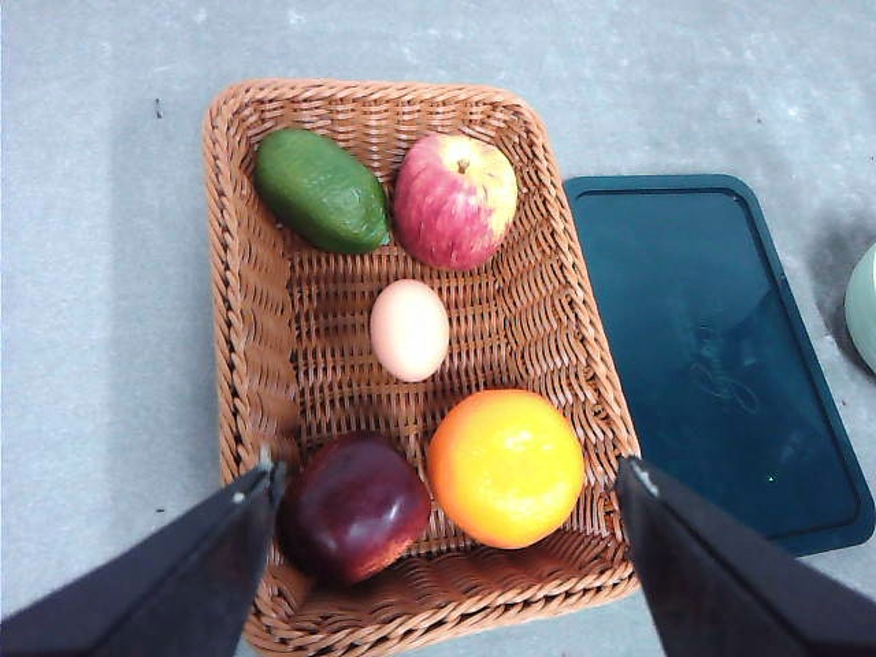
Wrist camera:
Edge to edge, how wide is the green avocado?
A gripper closing on the green avocado needs an opening of about 5.2 cm.
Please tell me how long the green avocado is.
A ruler laid along the green avocado would read about 8.5 cm.
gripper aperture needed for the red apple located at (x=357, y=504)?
To fit around the red apple located at (x=357, y=504), the fingers should spread 6.4 cm.
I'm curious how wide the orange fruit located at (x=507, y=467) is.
From the image, the width of the orange fruit located at (x=507, y=467) is estimated at 7.4 cm.
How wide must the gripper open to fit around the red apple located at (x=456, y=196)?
To grasp the red apple located at (x=456, y=196), the gripper must open about 6.7 cm.
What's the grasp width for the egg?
For the egg, the width is 4.2 cm.
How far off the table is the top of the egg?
The top of the egg is 5.0 cm above the table.
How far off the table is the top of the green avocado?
Measured up from the table, the highest point of the green avocado is at 6.7 cm.
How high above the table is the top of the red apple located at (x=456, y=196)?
The top of the red apple located at (x=456, y=196) is 8.2 cm above the table.
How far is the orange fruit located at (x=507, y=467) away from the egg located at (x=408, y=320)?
A straight line from the orange fruit located at (x=507, y=467) to the egg located at (x=408, y=320) would be 9.4 cm long.
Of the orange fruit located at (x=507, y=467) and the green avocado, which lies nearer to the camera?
Of the orange fruit located at (x=507, y=467) and the green avocado, the camera is closer to the orange fruit.
